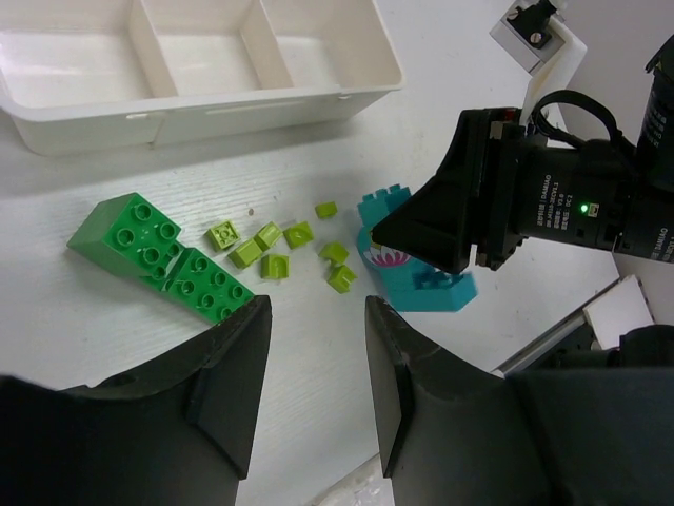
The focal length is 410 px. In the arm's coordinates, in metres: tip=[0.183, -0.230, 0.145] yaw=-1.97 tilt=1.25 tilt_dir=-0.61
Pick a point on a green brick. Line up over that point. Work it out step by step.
Green brick: pixel (124, 236)
Where the gripper would land: (208, 340)
Error right in the picture ≈ -0.060 m
Error up in the picture ≈ 0.043 m
Picture right, in the arm's axes = (cos(yaw), sin(yaw)) = (cos(-1.97), sin(-1.97)) = (-0.389, -0.921)
Picture up, in the arm's axes = (-sin(yaw), cos(yaw)) = (0.921, -0.389)
Move = error right · picture right + error up · picture up = -0.060 · (-0.389, -0.921) + 0.043 · (0.921, -0.389) = (0.063, 0.039) m
Goal = tip + move = (0.183, -0.230) + (0.063, 0.039) = (0.246, -0.191) m
Distance to move = √(0.063² + 0.039²) = 0.074 m
Lined up before moving (within 0.02 m)? 0.074 ≥ 0.02, so no
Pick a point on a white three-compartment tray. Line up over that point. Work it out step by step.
White three-compartment tray: pixel (99, 74)
Where the gripper would land: (208, 340)
Error right in the picture ≈ -0.088 m
Error up in the picture ≈ 0.163 m
Picture right, in the arm's axes = (cos(yaw), sin(yaw)) = (cos(-1.97), sin(-1.97)) = (-0.389, -0.921)
Picture up, in the arm's axes = (-sin(yaw), cos(yaw)) = (0.921, -0.389)
Move = error right · picture right + error up · picture up = -0.088 · (-0.389, -0.921) + 0.163 · (0.921, -0.389) = (0.184, 0.018) m
Goal = tip + move = (0.183, -0.230) + (0.184, 0.018) = (0.367, -0.212) m
Distance to move = √(0.184² + 0.018²) = 0.185 m
Lined up before moving (within 0.02 m)? 0.185 ≥ 0.02, so no
